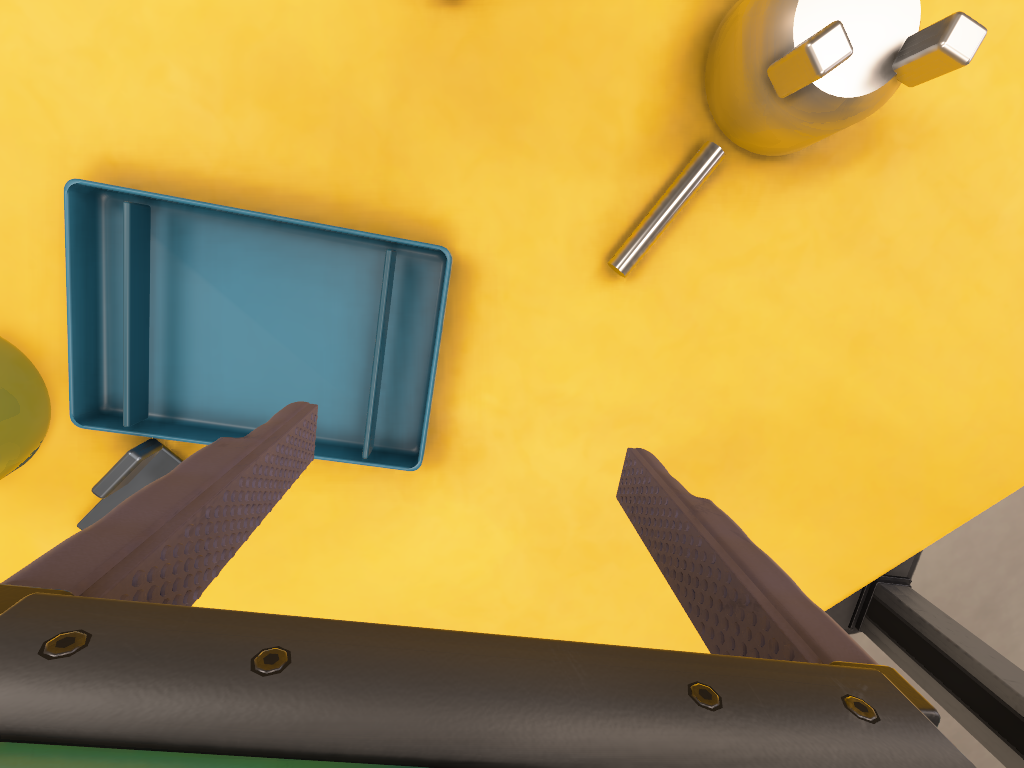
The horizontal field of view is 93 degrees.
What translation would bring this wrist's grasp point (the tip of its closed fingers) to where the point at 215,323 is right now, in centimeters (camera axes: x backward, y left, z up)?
(-11.7, 17.9, 6.9)

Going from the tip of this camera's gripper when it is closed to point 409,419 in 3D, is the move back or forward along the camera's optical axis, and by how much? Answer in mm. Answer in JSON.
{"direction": "forward", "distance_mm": 142}

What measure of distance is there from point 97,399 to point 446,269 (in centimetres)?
24.8

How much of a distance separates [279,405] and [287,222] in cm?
12.4

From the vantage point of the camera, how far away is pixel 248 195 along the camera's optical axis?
0.309 m

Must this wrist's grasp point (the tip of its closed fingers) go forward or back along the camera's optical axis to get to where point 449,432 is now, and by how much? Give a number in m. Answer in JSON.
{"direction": "forward", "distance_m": 0.151}

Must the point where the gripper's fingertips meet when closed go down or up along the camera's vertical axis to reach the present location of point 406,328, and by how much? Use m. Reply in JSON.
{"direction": "up", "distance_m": 0.067}

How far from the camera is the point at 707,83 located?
30.8cm

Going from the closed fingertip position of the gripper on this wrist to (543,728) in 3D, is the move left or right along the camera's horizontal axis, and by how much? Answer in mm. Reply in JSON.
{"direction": "right", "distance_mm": 20}

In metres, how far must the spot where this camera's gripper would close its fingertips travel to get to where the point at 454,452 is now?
0.159

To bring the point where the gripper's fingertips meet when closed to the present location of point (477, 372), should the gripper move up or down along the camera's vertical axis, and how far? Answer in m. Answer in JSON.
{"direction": "up", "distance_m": 0.037}

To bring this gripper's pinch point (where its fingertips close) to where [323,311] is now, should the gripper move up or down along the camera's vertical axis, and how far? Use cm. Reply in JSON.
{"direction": "up", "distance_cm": 7.7}

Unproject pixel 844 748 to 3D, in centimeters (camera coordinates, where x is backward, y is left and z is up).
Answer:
(-6.4, -4.3, -4.8)

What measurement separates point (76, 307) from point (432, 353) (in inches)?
8.39

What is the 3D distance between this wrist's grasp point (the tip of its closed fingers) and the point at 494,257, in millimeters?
169

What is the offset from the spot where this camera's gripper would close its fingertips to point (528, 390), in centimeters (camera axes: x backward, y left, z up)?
(-14.8, -2.8, 2.4)

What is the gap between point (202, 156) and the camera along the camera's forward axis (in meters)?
0.302

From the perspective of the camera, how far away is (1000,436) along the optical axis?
0.393 meters

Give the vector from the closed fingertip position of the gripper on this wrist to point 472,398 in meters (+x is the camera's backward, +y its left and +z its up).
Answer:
(-0.146, 0.012, 0.018)

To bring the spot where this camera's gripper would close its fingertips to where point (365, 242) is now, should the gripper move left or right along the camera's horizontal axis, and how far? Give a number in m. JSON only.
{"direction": "left", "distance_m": 0.079}
